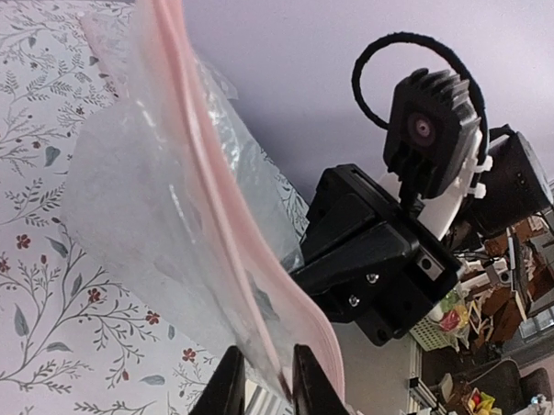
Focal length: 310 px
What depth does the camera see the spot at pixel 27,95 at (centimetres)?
around 31.2 centimetres
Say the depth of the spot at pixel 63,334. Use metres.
around 0.241 metres
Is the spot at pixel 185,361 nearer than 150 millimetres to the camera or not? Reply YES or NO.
NO
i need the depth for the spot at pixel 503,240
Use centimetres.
around 65.9 centimetres
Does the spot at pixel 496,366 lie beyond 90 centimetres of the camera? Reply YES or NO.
YES
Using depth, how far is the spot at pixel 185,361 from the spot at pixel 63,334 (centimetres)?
around 14.4 centimetres
